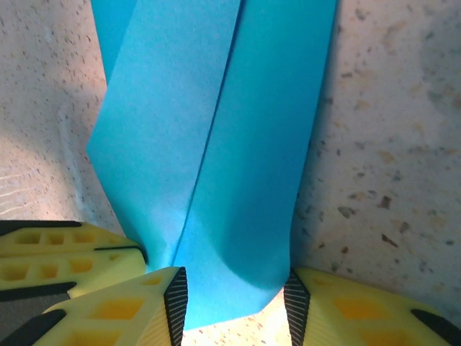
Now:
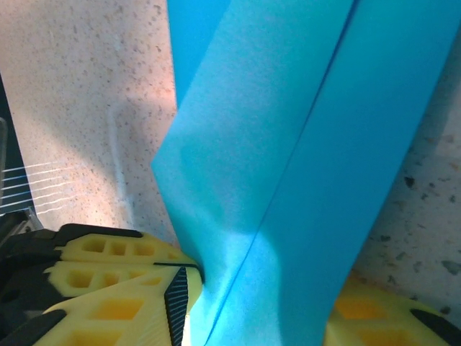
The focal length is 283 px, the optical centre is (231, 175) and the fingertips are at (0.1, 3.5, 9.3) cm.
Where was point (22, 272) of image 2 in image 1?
out of view
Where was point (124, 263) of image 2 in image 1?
[63, 252]
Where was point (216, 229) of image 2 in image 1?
[151, 210]
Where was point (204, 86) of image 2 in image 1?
[126, 71]
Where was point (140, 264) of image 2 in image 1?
[81, 252]
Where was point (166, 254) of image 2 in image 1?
[107, 240]
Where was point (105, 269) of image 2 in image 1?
[43, 259]
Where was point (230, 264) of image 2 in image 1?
[168, 242]
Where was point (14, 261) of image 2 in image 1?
out of view
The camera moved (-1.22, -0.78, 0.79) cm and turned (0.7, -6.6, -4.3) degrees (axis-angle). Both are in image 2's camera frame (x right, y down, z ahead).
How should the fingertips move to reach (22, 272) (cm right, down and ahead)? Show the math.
Same point in image 1: out of view, so can't triangulate
Estimated depth ~ 11.6 cm
Right of the camera = (x - centre x) * depth / focal length = (22 - 231) * 11.6 / 283 = -8.6 cm
Down from the camera = (y - centre y) * depth / focal length = (272 - 175) * 11.6 / 283 = 4.0 cm
Offset = (right, down, depth) - fingertips = (-8.6, 4.0, 11.6) - (0.1, 3.5, 9.3) = (-8.7, 0.5, 2.3) cm
Between the fingers? no
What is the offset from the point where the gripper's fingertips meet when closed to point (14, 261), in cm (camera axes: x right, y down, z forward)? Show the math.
Same point in image 1: out of view, so can't triangulate
Estimated depth ~ 11.8 cm
Right of the camera ~ -9.2 cm
Down from the camera ~ 3.6 cm
Offset = (right, down, depth) - fingertips = (-9.2, 3.6, 11.8) - (0.1, 3.5, 9.3) = (-9.3, 0.1, 2.5) cm
Between the fingers? no
